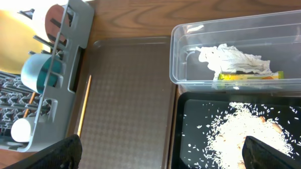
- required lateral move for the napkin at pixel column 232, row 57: Right
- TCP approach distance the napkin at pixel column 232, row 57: 30.1 cm
